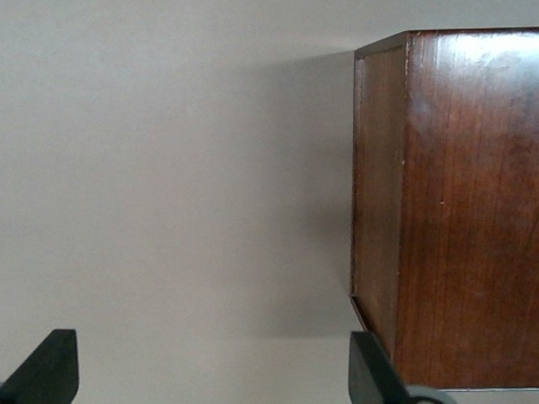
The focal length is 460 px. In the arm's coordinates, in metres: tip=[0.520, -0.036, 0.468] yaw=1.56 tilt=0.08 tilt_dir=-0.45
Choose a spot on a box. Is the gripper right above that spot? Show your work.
Box: at (501, 213)
Going straight down, the gripper lands at: (246, 172)
Offset right in the picture ≈ 0.237 m
Offset up in the picture ≈ -0.012 m
Picture right, in the arm's axes = (cos(yaw), sin(yaw)) = (cos(1.56), sin(1.56)) = (0.011, 1.000)
Picture up, in the arm's axes = (-sin(yaw), cos(yaw)) = (-1.000, 0.011)
Move = offset right × picture right + offset up × picture up = 0.237 × (0.011, 1.000) + (-0.012) × (-1.000, 0.011) = (0.015, 0.237) m
New position = tip + move = (0.520, -0.036) + (0.015, 0.237) = (0.535, 0.201) m
Distance to move = √(0.015² + 0.237²) = 0.237 m
Lined up (within 0.02 m)? 0.237 ≥ 0.02, so no
